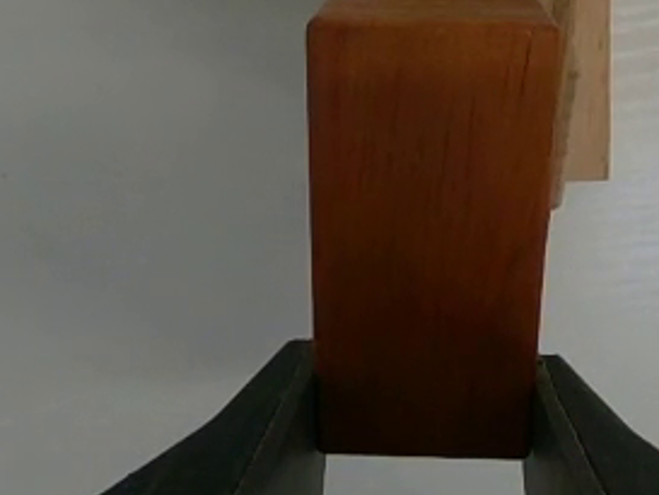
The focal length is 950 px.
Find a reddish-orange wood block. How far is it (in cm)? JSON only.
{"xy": [433, 85], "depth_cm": 11.0}
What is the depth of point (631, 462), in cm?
9.4
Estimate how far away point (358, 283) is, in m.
0.120
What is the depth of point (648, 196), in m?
0.233
